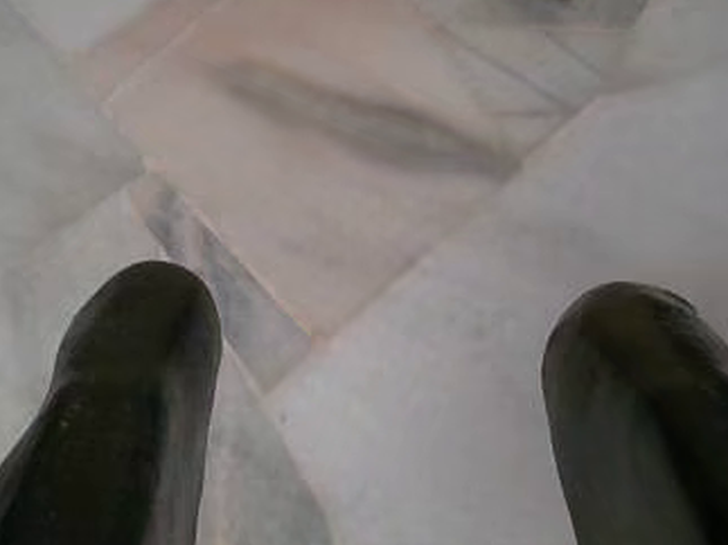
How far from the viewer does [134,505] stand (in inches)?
2.43

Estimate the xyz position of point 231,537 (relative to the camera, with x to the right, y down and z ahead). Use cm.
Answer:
(-8.8, 17.5, 59.2)

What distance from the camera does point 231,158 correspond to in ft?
2.345

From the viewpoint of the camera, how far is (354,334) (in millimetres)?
661

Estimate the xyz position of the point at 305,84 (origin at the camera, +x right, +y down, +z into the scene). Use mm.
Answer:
(-49, -153, 752)

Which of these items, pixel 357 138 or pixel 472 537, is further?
pixel 357 138

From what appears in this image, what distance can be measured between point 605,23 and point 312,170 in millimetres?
295

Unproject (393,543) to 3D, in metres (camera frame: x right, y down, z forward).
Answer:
(0.018, 0.180, 0.599)

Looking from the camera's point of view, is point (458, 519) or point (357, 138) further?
point (357, 138)

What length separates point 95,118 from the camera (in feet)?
2.369

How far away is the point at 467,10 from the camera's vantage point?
798 mm

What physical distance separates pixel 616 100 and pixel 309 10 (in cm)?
26.8

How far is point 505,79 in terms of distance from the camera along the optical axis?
770 mm

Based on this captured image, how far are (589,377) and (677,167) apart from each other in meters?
0.699

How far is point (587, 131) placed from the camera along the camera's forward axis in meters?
0.755

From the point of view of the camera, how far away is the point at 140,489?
0.063 meters

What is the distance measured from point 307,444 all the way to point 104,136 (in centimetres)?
29.5

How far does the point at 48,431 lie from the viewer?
67mm

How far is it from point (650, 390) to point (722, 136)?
2.442ft

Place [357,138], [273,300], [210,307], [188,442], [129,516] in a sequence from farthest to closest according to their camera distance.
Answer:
[357,138], [273,300], [210,307], [188,442], [129,516]

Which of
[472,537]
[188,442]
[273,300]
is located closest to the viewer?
[188,442]

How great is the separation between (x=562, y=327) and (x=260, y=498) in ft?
1.742

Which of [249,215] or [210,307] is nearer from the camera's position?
[210,307]
